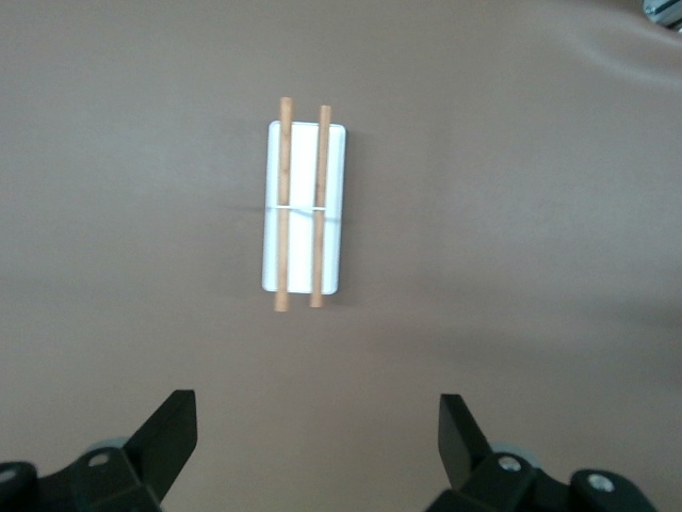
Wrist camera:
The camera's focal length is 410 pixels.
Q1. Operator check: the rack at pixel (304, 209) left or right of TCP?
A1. left

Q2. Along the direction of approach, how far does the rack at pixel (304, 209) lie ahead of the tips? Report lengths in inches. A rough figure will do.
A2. 13

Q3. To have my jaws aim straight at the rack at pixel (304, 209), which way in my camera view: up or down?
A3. up

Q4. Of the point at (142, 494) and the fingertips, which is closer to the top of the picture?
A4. the fingertips

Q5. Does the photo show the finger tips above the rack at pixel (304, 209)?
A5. no

